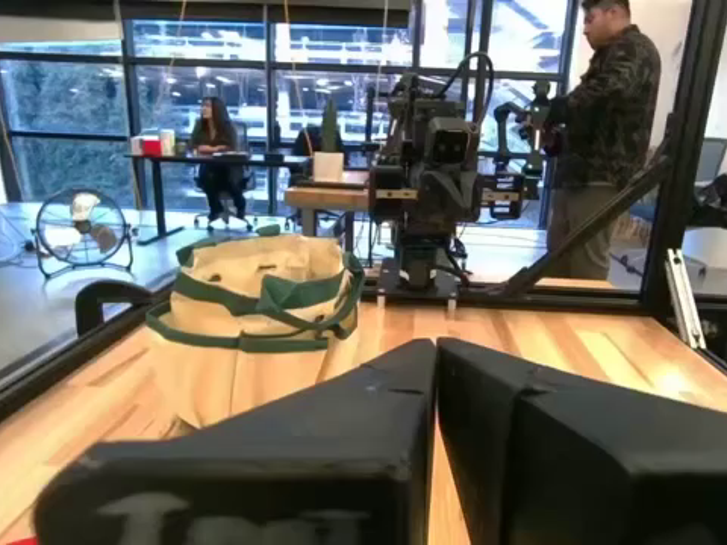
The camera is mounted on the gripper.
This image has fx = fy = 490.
Depth reading at the spot at pixel (x=73, y=456) (millimeters)? Just the number.

393

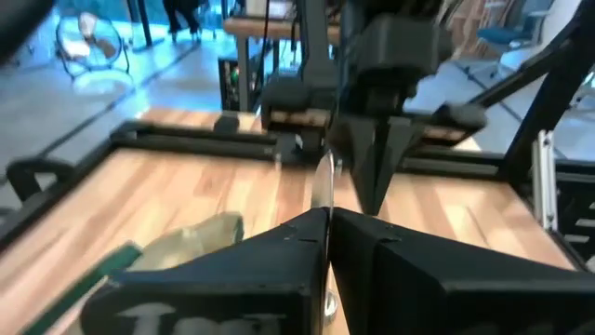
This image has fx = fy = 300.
Depth reading at the spot at pixel (x=33, y=50) (millimeters)? Just the number.

3428

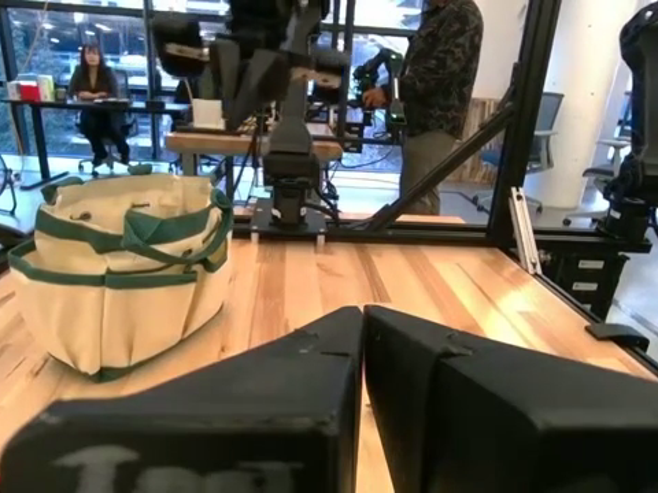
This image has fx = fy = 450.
Depth reading at the spot at pixel (x=352, y=344) (millimeters)? Just the number.

73

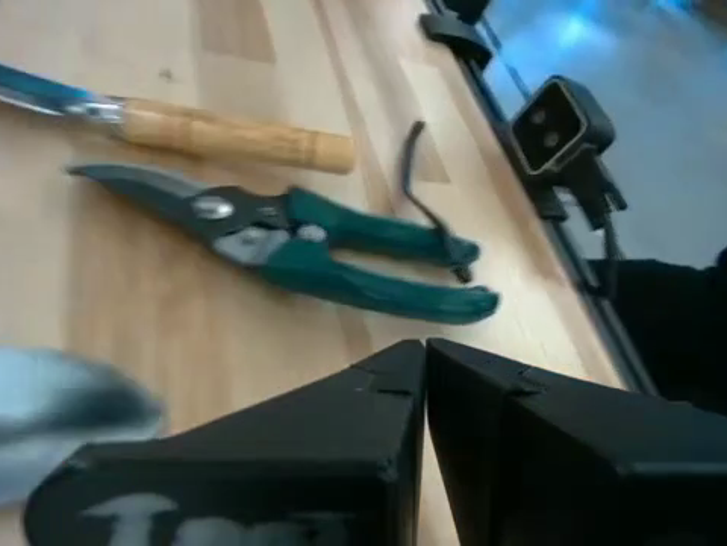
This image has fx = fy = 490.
Depth reading at the spot at pixel (x=453, y=290) (millimeters)? Just the number.

192

